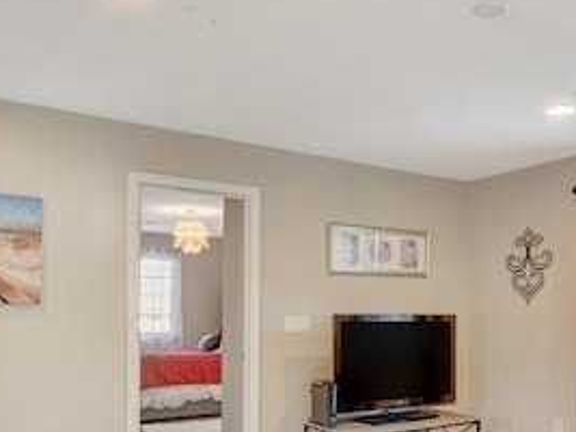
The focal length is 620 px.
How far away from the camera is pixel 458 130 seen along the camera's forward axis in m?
4.27

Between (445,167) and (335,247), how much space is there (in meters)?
1.21

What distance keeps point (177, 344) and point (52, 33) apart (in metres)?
8.21

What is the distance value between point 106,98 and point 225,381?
250cm

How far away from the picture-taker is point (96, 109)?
414cm

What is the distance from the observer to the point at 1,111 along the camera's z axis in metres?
4.04

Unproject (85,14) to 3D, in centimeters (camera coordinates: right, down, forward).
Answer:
(-82, -81, 286)

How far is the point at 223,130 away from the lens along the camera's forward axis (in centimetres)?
448

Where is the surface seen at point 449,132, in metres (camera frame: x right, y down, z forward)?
(1.13, -0.56, 4.33)

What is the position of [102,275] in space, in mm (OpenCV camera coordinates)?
(-1176, 405, 4164)

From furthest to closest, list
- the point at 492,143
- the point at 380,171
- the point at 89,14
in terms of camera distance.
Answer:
the point at 380,171 > the point at 492,143 > the point at 89,14

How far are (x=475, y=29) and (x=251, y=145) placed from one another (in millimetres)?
2282

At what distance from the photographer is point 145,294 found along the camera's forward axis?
35.1 feet

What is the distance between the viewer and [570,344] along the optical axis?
4.63 metres

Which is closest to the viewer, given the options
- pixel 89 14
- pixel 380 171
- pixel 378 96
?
pixel 89 14

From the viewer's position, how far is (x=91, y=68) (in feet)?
11.3

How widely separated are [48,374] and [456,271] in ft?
11.6

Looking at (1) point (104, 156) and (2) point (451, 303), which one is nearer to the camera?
(1) point (104, 156)

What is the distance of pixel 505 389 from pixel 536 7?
3.59 m

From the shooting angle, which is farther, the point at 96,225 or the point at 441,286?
the point at 441,286

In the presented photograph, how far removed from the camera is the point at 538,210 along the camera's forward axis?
200 inches

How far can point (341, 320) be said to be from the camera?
15.0ft

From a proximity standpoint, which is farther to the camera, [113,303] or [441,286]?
[441,286]
